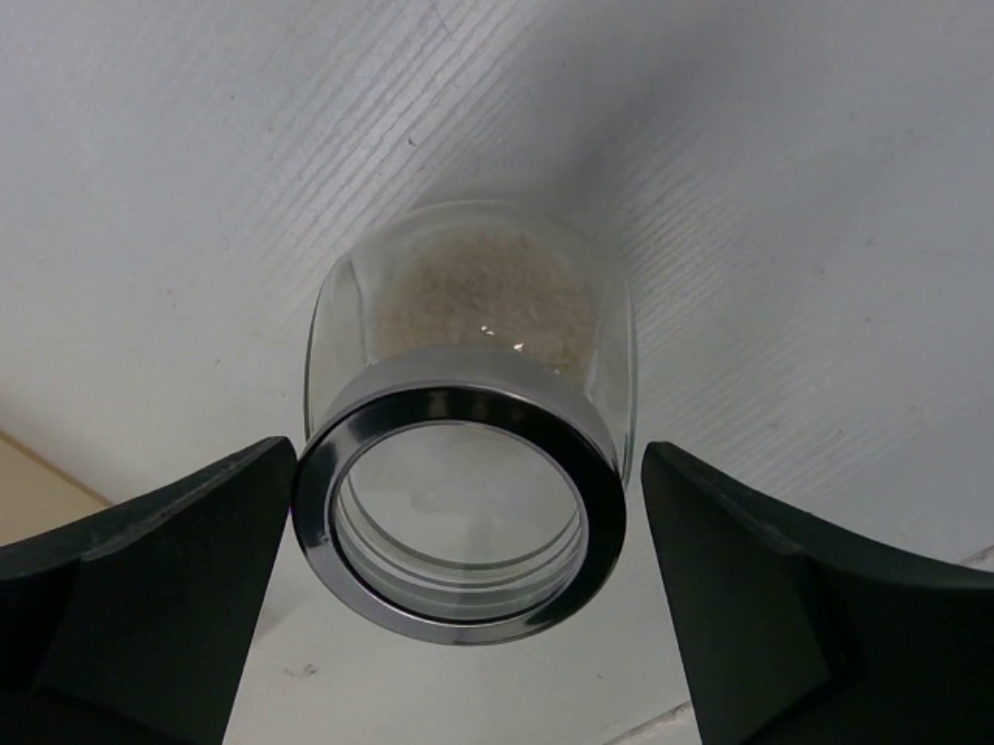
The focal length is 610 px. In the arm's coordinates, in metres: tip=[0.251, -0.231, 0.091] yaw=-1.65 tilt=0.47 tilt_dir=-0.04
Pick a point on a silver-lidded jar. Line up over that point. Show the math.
Silver-lidded jar: at (482, 311)
Spot straight below the gripper: (480, 347)
Gap right in the picture ≈ 0.002 m
Gap up in the picture ≈ 0.016 m
Picture right, in the arm's axes = (cos(yaw), sin(yaw)) = (cos(-1.65), sin(-1.65)) = (-0.079, -0.997)
Picture up, in the arm's axes = (-sin(yaw), cos(yaw)) = (0.997, -0.079)
Move = gap right · picture right + gap up · picture up = 0.002 · (-0.079, -0.997) + 0.016 · (0.997, -0.079) = (0.016, -0.003) m
Target = tip + move = (0.251, -0.231) + (0.016, -0.003) = (0.267, -0.234) m
Distance to move = √(0.016² + (-0.003)²) = 0.016 m
Lined up before moving (within 0.02 m)? 0.016 < 0.02, so yes
